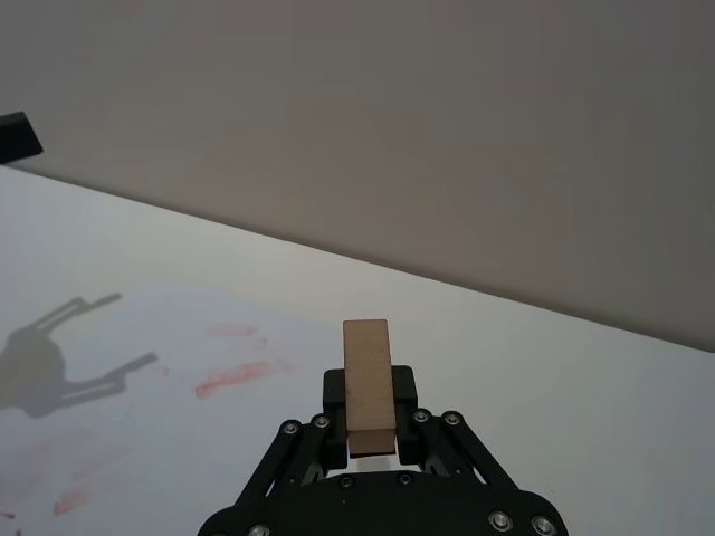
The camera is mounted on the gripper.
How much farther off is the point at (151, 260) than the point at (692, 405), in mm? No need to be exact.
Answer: Roughly 107 mm.
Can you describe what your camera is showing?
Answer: My black gripper is holding a light wooden block above a white surface with reddish smears and a gripper-shaped shadow, with a plain greyish wall behind.
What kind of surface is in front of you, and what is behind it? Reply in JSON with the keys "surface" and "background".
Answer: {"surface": "white, flat, with reddish smears", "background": "plain greyish wall"}
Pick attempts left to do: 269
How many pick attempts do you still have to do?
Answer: 269 attempts
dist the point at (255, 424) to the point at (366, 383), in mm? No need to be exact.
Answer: Roughly 182 mm.
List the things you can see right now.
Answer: Black gripper, wooden block, white surface, reddish smears, shadow, plain wall, dark object at left edge
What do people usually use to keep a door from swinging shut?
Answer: A doorstop
